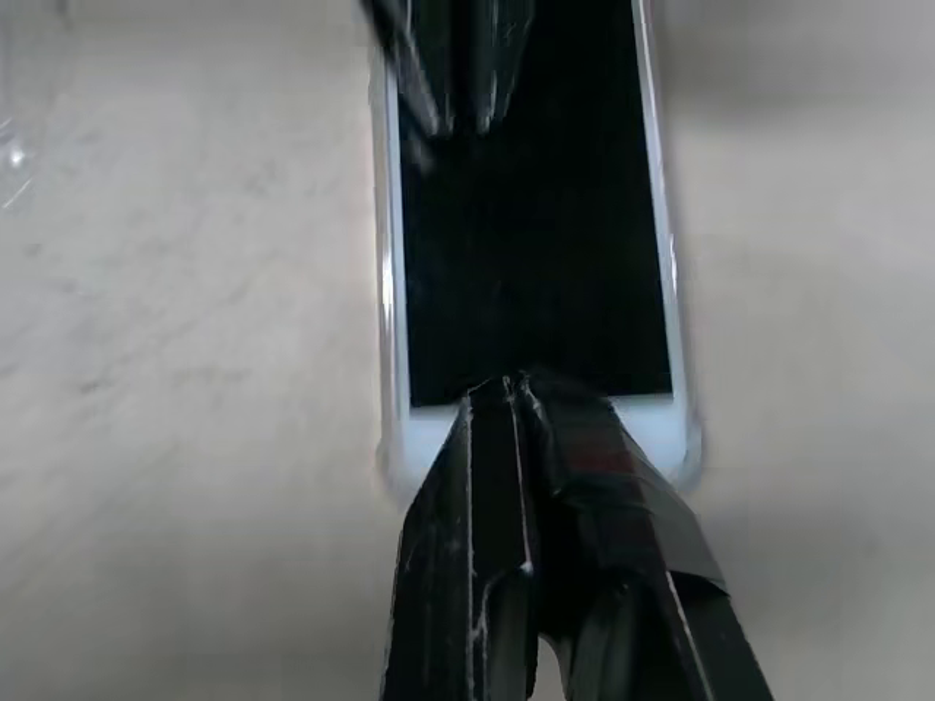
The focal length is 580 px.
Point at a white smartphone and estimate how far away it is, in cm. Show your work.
Pixel: (528, 251)
Endpoints: (378, 253), (673, 239)
Size in the image = √((673 - 378)² + (253 - 239)²) = 295 px
Actual size ≈ 5.6 cm
Depth = focal length × actual size / size in the image = 580 × 5.6 / 295 = 11.0 cm
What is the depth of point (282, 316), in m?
0.103
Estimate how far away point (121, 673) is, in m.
0.092
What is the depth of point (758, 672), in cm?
5.1
